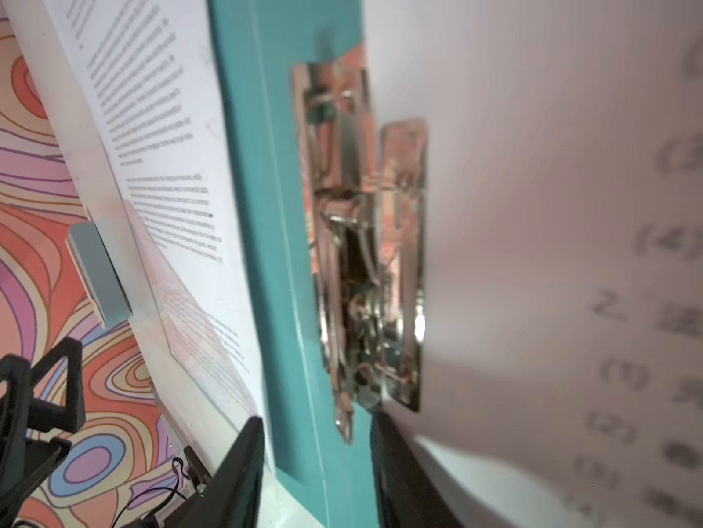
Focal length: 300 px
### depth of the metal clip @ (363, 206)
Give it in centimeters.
7.0

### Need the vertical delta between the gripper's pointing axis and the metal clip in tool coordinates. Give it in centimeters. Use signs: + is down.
-6.7

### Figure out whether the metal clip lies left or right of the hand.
right

